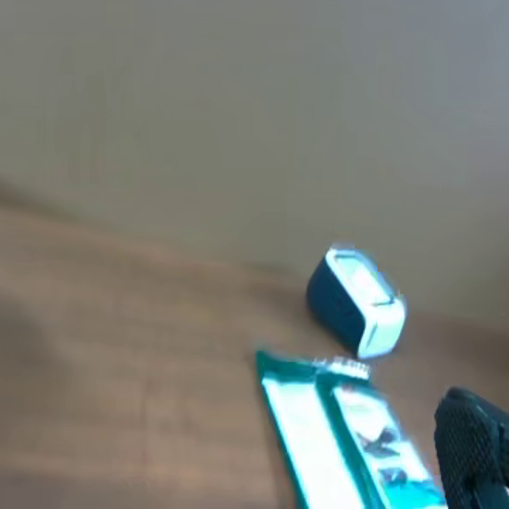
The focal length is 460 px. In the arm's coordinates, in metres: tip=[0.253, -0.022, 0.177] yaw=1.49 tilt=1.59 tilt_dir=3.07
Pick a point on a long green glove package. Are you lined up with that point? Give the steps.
Long green glove package: at (355, 464)
Spot straight below the gripper: below the image
Error right in the image: about 0.199 m
Error up in the image: about 0.190 m
Image right, in the arm's axes = (cos(yaw), sin(yaw)) = (cos(1.49), sin(1.49)) = (0.081, 0.997)
Image up, in the arm's axes = (-sin(yaw), cos(yaw)) = (-0.997, 0.081)
Move = error right * image right + error up * image up = 0.199 * (0.081, 0.997) + 0.190 * (-0.997, 0.081) = (-0.173, 0.214) m
New position = tip + move = (0.253, -0.022) + (-0.173, 0.214) = (0.080, 0.192) m
Distance to move = sqrt((-0.173)^2 + 0.214^2) = 0.275 m
Lined up (within 0.02 m)? 0.275 >= 0.02, so no
